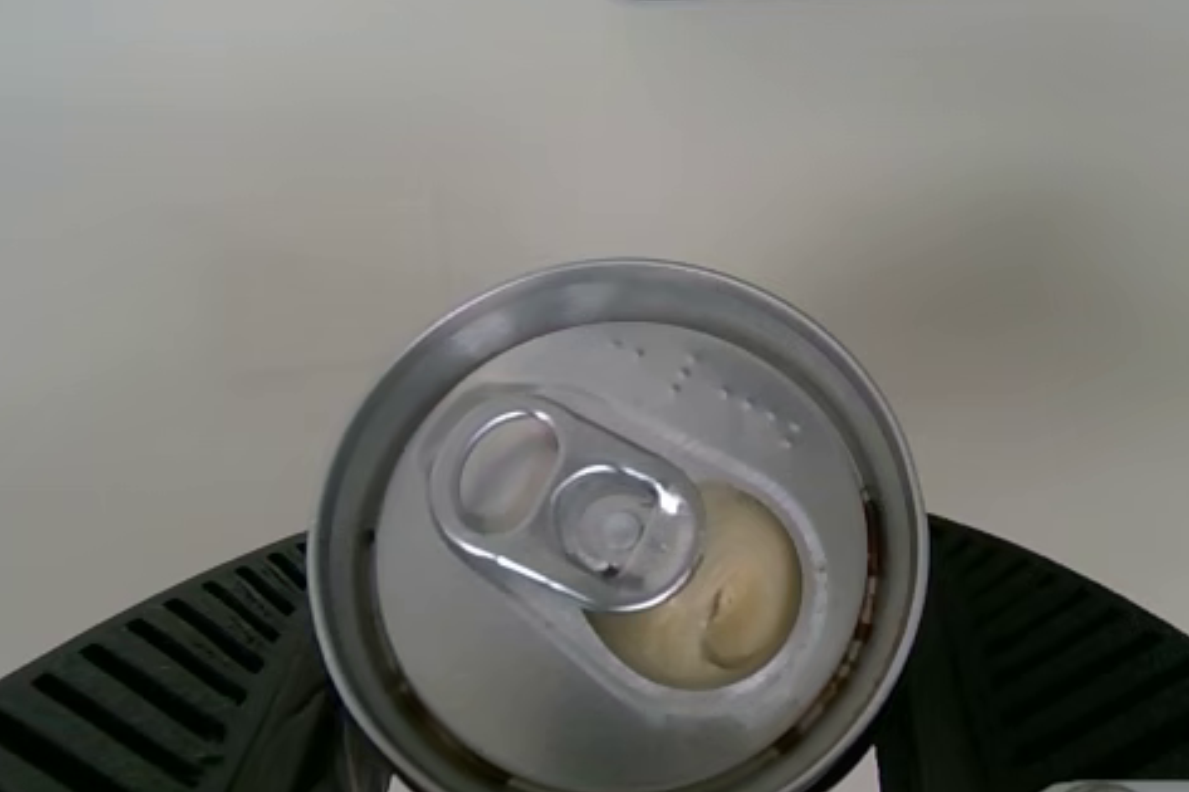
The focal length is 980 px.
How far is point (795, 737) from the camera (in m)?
0.096
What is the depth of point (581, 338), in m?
0.111
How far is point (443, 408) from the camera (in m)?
0.107
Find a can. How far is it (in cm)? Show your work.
Position in the image: (664, 398)
Edge pixels: (404, 779), (838, 345)
Span in pixels = √((838 - 404)² + (779 - 345)²) = 614 px
True span ≈ 6.3 cm
Distance = focal length · true span / span in pixels = 980 · 6.3 / 614 = 10.1 cm
